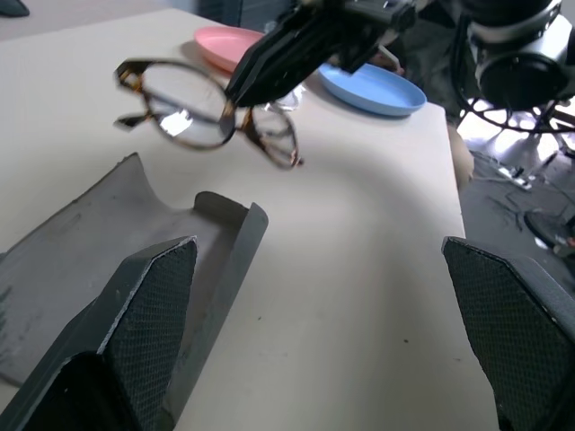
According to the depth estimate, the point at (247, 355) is 20.4 cm from the camera.
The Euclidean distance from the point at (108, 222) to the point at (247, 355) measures 13.0 cm.
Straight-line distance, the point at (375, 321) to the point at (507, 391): 17.6 cm.
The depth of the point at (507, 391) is 7.2 cm.
